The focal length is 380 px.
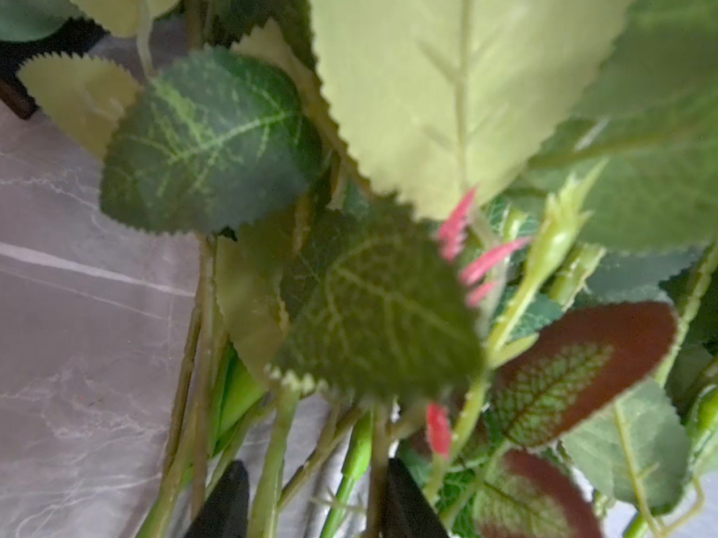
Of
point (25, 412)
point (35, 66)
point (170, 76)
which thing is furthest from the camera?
point (25, 412)

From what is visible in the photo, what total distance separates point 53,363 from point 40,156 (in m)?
0.078

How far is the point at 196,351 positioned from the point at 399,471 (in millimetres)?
94

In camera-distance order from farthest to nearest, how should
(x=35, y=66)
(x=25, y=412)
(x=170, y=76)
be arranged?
(x=25, y=412)
(x=35, y=66)
(x=170, y=76)

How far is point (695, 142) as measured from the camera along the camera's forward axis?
5.3cm

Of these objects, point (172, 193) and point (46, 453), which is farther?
point (46, 453)

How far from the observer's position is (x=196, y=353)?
5.70 inches

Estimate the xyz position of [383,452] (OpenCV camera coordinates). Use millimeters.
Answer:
(5, 37, 83)

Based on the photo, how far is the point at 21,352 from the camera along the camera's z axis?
135 millimetres

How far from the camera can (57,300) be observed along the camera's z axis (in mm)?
138

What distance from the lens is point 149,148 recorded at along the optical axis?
0.194 feet

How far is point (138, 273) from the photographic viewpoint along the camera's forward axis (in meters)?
0.143

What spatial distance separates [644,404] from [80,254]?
0.677ft

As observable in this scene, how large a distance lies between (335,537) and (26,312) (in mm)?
146

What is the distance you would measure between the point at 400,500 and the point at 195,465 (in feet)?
0.243

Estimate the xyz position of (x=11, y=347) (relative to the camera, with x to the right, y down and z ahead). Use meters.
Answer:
(-0.136, 0.029, 0.134)

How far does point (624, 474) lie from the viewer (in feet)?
0.449

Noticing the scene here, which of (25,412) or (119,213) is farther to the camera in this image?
(25,412)

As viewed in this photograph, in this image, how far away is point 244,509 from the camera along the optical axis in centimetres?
8.6

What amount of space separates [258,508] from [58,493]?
0.310 feet

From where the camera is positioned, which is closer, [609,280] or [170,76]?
[170,76]

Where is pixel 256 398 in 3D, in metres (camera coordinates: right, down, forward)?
(-0.036, 0.042, 0.128)

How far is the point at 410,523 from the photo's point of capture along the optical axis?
0.077m
